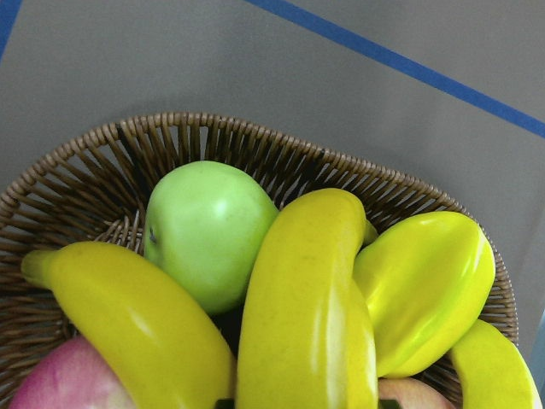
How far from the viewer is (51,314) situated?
21.7cm

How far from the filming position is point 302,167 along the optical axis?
0.713 feet

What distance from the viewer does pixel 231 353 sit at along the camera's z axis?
0.171 metres

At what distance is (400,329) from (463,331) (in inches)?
1.71

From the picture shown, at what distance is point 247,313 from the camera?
0.506 ft

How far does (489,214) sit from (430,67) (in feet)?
0.372

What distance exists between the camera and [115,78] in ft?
0.739

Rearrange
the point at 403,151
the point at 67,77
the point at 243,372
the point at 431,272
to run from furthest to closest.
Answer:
1. the point at 403,151
2. the point at 67,77
3. the point at 431,272
4. the point at 243,372

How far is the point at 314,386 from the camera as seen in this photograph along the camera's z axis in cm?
12.6

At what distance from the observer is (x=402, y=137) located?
265 mm

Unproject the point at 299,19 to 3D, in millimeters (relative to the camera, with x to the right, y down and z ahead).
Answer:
(17, -115, 244)

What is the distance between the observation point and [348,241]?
0.166m

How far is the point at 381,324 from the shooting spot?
0.648 ft

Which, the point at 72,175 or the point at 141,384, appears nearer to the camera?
the point at 141,384

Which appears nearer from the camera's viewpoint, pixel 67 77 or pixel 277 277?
pixel 277 277

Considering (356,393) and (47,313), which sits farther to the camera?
(47,313)

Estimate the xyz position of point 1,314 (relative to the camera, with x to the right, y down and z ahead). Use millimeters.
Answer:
(-137, 56, 198)

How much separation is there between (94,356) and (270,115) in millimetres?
161

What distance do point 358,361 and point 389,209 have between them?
0.110m

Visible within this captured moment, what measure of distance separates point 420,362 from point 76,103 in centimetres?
23.5

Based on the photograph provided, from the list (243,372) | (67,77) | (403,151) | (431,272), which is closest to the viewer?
(243,372)

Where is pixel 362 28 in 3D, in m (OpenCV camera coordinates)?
(0.058, -0.113, 0.253)
